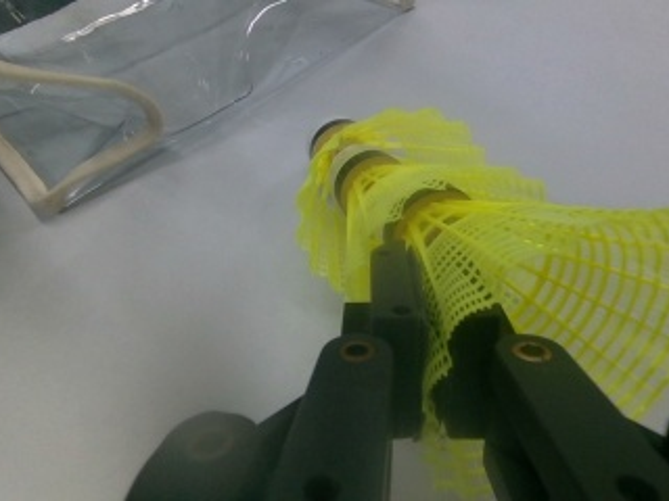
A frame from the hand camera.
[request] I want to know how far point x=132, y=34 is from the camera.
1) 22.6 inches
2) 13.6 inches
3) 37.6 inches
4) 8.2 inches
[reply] 2
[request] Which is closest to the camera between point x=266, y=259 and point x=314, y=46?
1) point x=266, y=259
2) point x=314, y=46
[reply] 1
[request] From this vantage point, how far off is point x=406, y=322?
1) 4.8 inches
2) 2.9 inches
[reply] 2
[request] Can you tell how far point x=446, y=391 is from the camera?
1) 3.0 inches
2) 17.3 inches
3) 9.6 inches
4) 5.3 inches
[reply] 1
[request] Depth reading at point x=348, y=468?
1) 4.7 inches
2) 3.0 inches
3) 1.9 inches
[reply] 3
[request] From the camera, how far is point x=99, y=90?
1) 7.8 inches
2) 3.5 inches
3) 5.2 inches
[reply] 1
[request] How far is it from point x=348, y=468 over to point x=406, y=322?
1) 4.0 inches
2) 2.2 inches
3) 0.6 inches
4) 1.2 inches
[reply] 4
